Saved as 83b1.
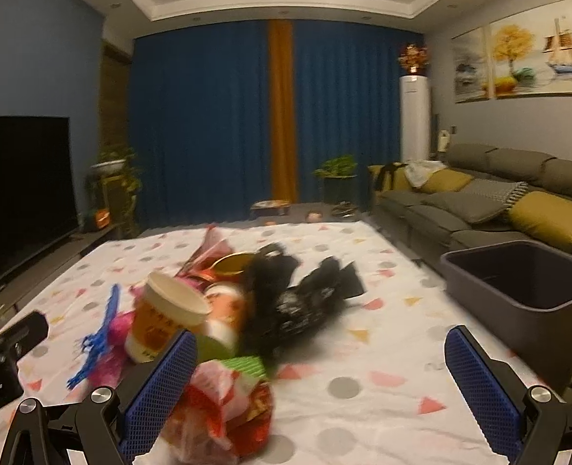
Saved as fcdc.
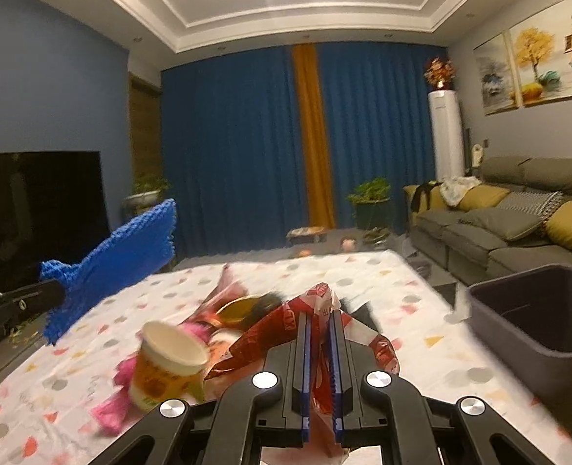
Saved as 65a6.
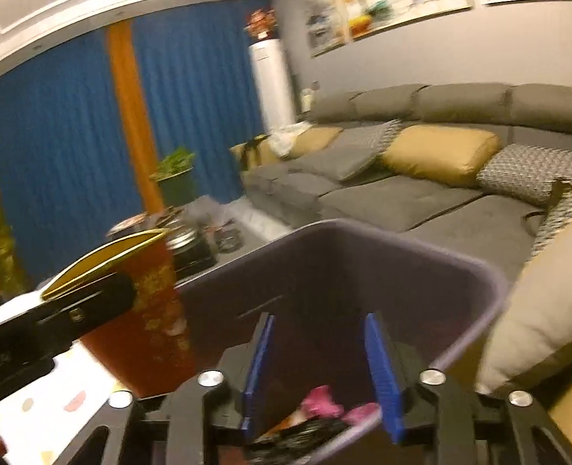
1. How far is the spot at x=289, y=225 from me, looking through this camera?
About 2.18 m.
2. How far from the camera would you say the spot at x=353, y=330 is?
About 0.34 m.
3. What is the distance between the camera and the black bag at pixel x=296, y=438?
About 0.21 m.
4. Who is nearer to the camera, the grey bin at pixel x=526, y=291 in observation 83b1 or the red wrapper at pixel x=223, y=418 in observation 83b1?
The red wrapper.
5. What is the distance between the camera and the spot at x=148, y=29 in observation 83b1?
About 2.70 m.
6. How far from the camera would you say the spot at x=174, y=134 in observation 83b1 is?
About 3.22 m.
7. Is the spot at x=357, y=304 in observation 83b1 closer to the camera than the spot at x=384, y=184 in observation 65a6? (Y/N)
Y.
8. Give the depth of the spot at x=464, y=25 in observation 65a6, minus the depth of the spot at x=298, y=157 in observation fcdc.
-2.12 m.
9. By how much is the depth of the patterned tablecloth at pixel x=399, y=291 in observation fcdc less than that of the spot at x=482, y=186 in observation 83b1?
1.42 m.
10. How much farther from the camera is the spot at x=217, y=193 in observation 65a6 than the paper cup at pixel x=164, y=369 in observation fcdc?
3.13 m.
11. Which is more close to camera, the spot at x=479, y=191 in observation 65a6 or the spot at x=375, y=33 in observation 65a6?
The spot at x=479, y=191 in observation 65a6.
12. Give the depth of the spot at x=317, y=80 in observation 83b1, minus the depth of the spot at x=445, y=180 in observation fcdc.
0.51 m.
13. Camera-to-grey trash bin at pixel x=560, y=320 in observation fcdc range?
About 0.34 m.
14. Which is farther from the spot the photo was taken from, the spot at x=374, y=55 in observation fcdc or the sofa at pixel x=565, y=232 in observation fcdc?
The spot at x=374, y=55 in observation fcdc.
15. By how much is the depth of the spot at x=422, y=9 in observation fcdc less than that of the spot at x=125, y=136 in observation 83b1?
0.64 m.
